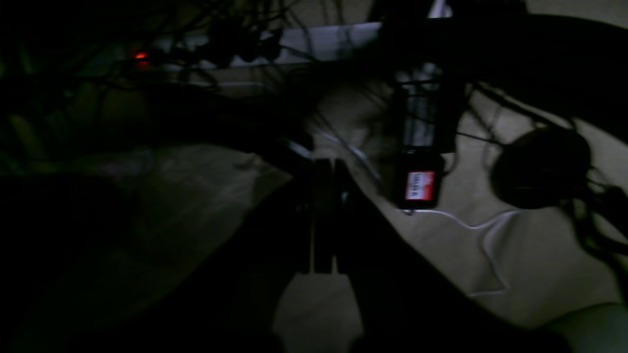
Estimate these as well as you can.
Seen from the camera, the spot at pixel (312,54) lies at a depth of 452 mm.
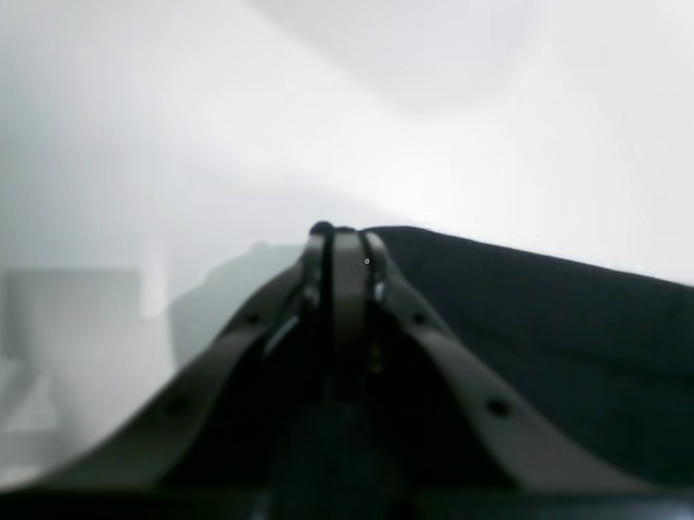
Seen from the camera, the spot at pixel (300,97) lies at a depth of 163 mm.
